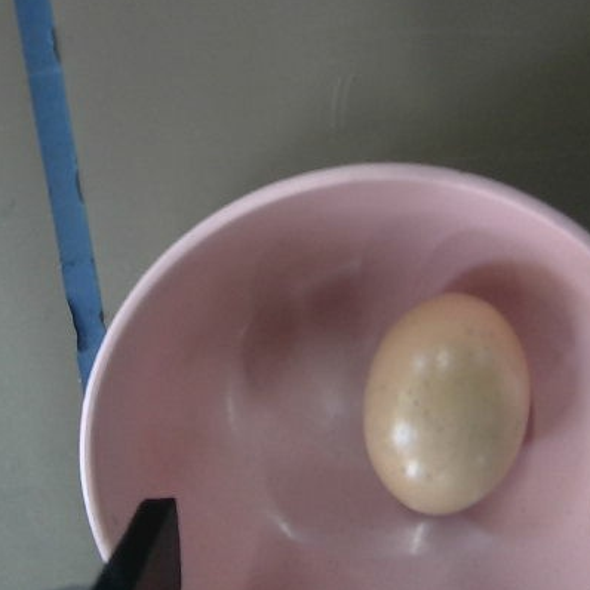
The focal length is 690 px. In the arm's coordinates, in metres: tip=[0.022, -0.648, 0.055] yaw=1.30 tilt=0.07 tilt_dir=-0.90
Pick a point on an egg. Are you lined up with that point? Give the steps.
Egg: at (446, 405)
Going straight down, the gripper lands at: (381, 479)
Gap right in the picture ≈ 0.017 m
Gap up in the picture ≈ 0.021 m
Picture right, in the arm's axes = (cos(yaw), sin(yaw)) = (cos(1.30), sin(1.30)) = (0.267, 0.964)
Picture up, in the arm's axes = (-sin(yaw), cos(yaw)) = (-0.964, 0.267)
Move = gap right × picture right + gap up × picture up = 0.017 × (0.267, 0.964) + 0.021 × (-0.964, 0.267) = (-0.016, 0.022) m
New position = tip + move = (0.022, -0.648) + (-0.016, 0.022) = (0.006, -0.626) m
Length of the move = √((-0.016)² + 0.022²) = 0.027 m
Lined up (within 0.02 m)? 0.027 ≥ 0.02, so no
